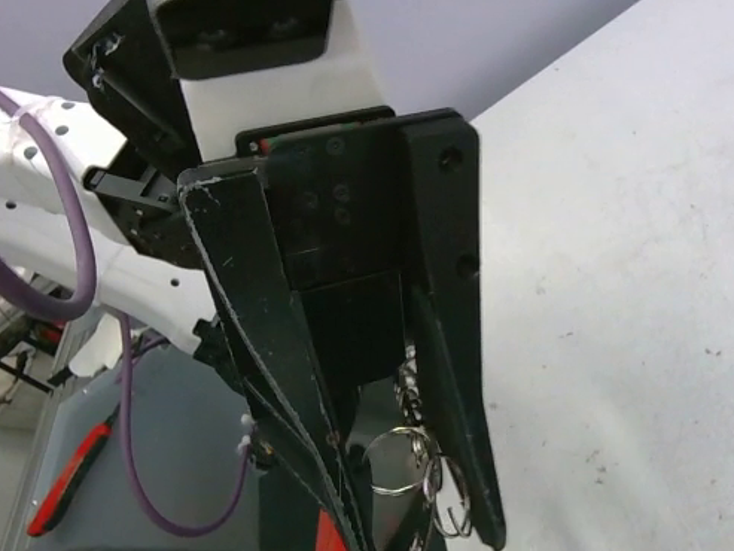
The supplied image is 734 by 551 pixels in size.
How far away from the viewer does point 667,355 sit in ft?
1.16

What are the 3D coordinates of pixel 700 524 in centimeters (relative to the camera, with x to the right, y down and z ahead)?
(17.7, 13.2, 29.3)

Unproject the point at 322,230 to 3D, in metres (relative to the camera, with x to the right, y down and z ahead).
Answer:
(-0.012, -0.012, 0.161)

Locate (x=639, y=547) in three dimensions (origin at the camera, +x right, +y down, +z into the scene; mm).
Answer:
(150, 149, 307)

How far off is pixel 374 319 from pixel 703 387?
25.1 centimetres

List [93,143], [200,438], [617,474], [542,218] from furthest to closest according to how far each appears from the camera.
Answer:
[200,438] → [542,218] → [617,474] → [93,143]

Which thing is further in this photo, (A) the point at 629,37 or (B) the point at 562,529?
(A) the point at 629,37

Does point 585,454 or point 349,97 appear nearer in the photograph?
point 349,97

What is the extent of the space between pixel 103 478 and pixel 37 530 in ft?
0.28

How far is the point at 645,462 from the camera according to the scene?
32.8 cm

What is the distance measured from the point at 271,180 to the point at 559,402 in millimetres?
299

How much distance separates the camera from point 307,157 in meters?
0.15

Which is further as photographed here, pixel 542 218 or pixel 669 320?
pixel 542 218

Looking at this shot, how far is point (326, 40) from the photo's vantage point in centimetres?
15.3

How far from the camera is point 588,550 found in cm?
32.2

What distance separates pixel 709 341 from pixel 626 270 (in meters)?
0.08

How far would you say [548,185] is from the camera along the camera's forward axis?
1.632 feet

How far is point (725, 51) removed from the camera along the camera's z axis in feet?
1.49

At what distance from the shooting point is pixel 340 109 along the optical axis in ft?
0.53

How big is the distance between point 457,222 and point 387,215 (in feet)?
0.07

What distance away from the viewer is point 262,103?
0.504 ft

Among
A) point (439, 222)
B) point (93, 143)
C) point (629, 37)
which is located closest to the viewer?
point (439, 222)

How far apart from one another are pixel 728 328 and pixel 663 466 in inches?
3.69
